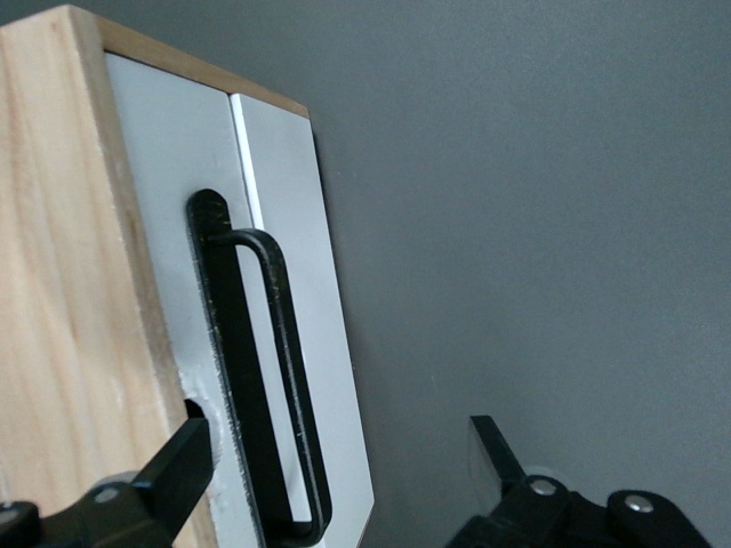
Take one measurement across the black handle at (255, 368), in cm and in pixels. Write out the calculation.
Real size: about 3.7 cm
Edge pixels: (228, 374), (302, 358)
Apparent size = sqrt((302 - 228)^2 + (374 - 358)^2) = 76 px
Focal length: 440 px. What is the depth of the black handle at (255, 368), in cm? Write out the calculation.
Distance from the camera = focal length * real size / apparent size = 440 * 3.7 / 76 = 21.4 cm
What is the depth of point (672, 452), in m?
0.32
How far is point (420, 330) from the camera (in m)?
0.36
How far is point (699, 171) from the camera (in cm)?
28.6
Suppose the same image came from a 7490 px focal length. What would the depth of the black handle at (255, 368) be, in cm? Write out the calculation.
Distance from the camera = focal length * real size / apparent size = 7490 * 3.7 / 76 = 364.6 cm
